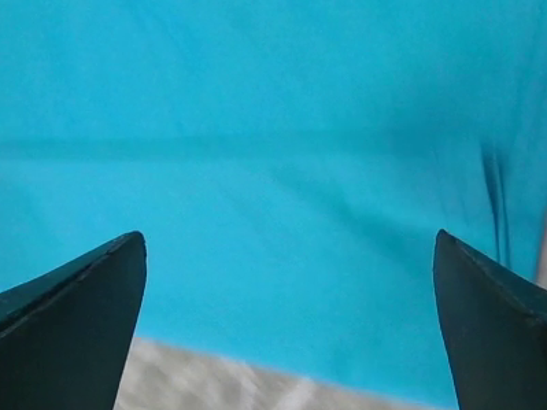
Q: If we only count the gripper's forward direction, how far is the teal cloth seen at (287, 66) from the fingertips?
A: 10.7cm.
